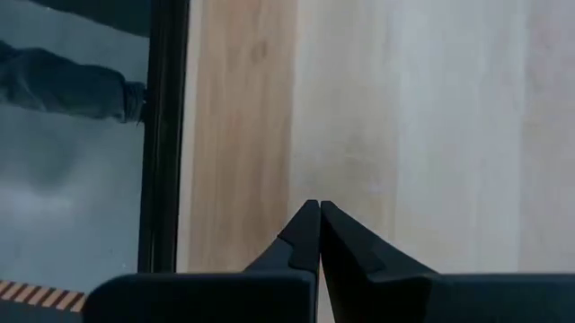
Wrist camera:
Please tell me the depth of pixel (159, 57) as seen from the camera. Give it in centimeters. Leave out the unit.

13.9

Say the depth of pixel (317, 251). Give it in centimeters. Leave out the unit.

6.9

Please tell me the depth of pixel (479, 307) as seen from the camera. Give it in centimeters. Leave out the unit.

3.5

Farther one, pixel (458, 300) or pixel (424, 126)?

pixel (424, 126)

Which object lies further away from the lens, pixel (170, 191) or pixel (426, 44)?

pixel (170, 191)

